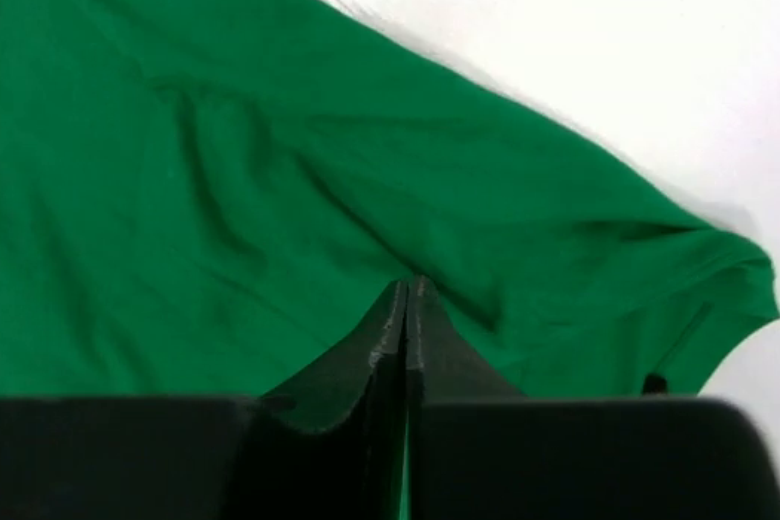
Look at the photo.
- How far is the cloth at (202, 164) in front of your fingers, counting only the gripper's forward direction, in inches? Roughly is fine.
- 4 inches.
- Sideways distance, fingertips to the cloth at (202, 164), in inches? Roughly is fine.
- Left: 4 inches.
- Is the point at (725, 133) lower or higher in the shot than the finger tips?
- Higher.
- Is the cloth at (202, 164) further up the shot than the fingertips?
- Yes.
